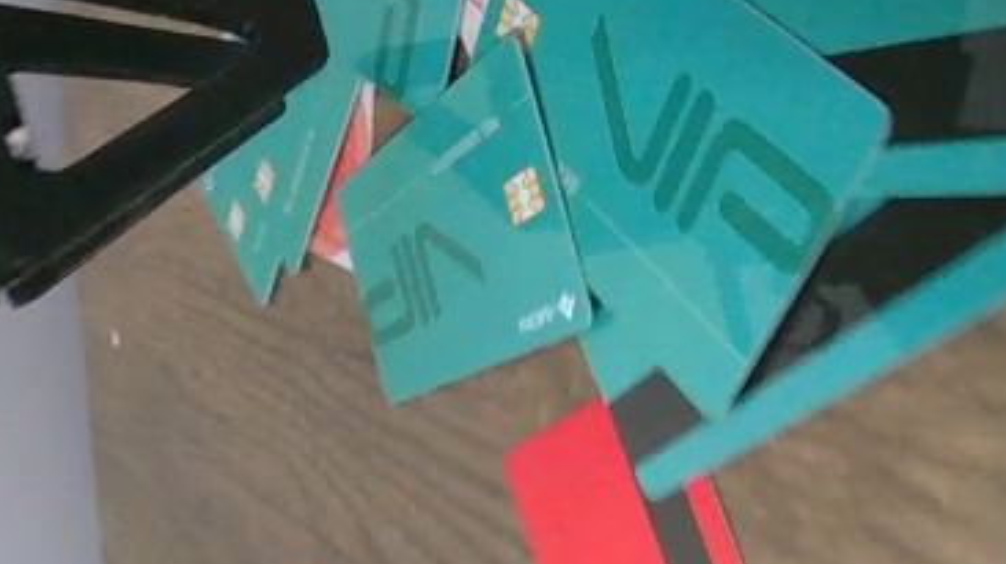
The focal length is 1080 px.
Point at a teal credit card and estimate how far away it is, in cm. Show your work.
Location: (454, 215)
Opposite edges: (423, 113), (494, 365)
Span in the image = √((494 − 423)² + (365 − 113)²) = 262 px
True span ≈ 5.4 cm
Depth = focal length × true span ÷ span in the image = 1080 × 5.4 ÷ 262 = 22.3 cm
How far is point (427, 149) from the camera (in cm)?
22.3
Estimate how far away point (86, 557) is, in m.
0.583
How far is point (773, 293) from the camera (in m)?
0.154
